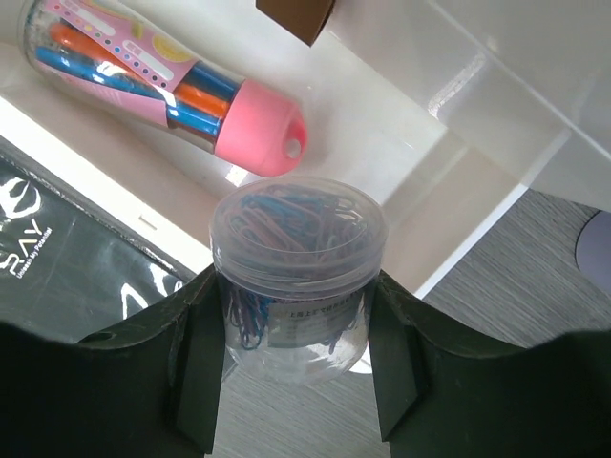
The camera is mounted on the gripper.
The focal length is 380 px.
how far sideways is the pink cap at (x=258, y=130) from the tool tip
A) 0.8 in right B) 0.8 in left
B)
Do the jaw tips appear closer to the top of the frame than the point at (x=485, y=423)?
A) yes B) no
A)
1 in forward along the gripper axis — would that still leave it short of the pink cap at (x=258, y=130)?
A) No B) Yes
B)
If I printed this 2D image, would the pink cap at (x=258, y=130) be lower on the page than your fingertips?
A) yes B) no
B)
